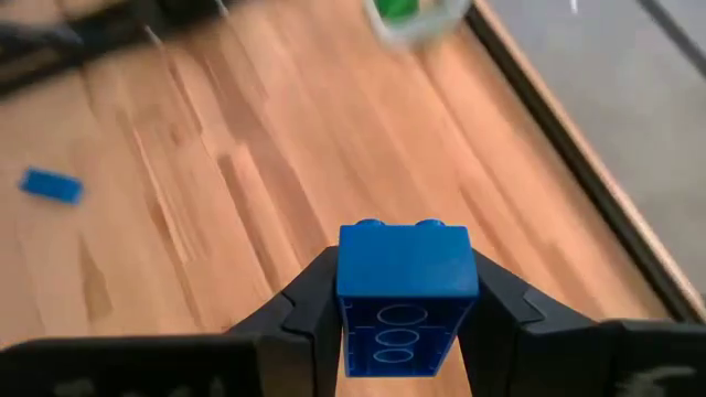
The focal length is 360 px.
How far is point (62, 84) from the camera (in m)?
0.513
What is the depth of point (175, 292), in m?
0.433
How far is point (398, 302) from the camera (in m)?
0.082
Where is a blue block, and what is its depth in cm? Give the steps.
Pixel: (406, 288)
Edge pixels: (338, 298), (477, 298)
Size in pixels = 477 - 338 = 139 px
Actual size: about 3.0 cm
Depth = focal length * actual size / size in pixels = 360 * 3.0 / 139 = 7.8 cm
